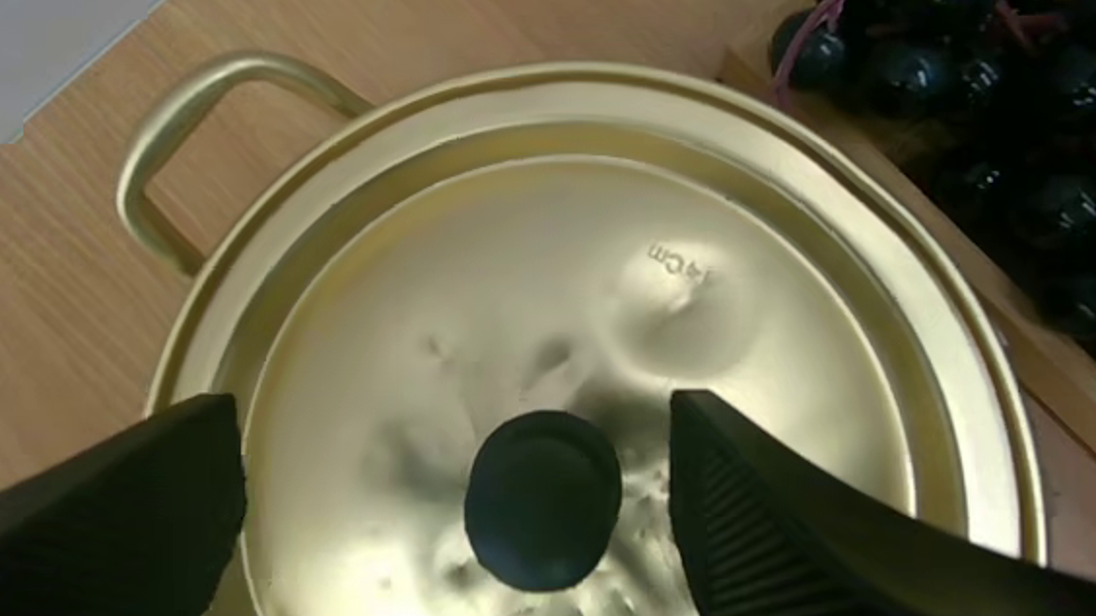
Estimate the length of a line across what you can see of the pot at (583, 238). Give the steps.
Real span ≈ 16.4 cm
Edges: (156, 377), (1011, 377)
Span in pixels = 1011 − 156 = 855 px
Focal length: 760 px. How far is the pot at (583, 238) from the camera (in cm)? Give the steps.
Depth = focal length × real span ÷ span in pixels = 760 × 16.4 ÷ 855 = 14.6 cm
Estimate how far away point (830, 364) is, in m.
0.143
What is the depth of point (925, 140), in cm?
19.0
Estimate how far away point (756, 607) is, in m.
0.081
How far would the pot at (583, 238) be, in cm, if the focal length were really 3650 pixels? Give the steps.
Depth = focal length × real span ÷ span in pixels = 3650 × 16.4 ÷ 855 = 70.0 cm
